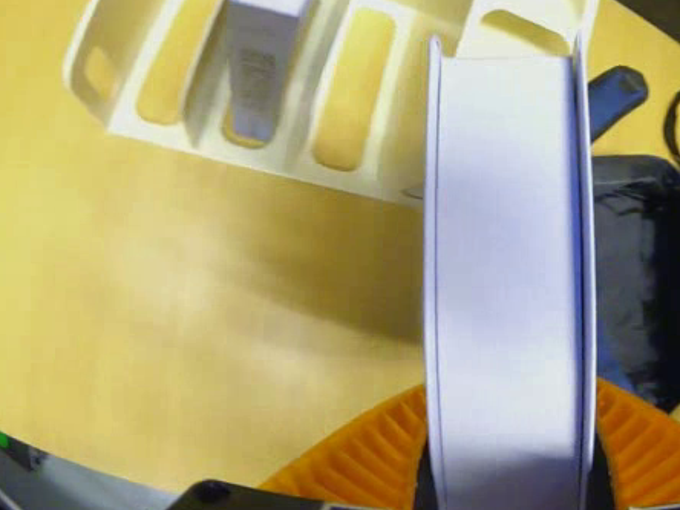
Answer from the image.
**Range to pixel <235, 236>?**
Maybe 37.6 cm.

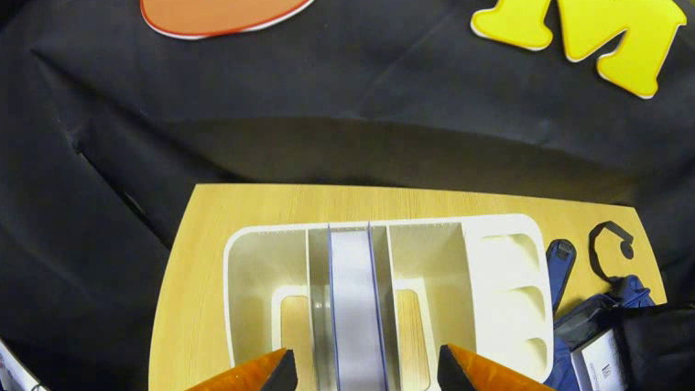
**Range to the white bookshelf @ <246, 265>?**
Maybe 27.4 cm.

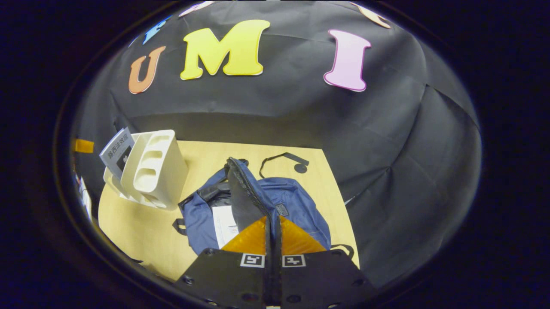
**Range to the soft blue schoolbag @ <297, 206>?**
Maybe 38.3 cm.

